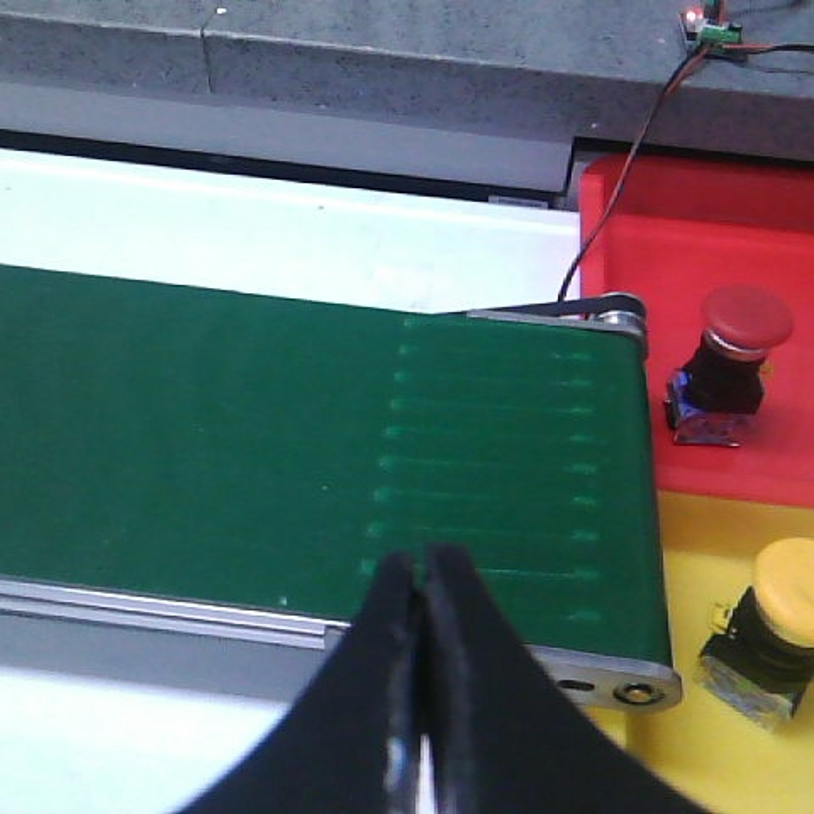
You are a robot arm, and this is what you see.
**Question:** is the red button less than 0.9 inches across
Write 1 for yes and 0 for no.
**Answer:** 0

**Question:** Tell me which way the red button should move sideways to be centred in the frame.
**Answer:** left

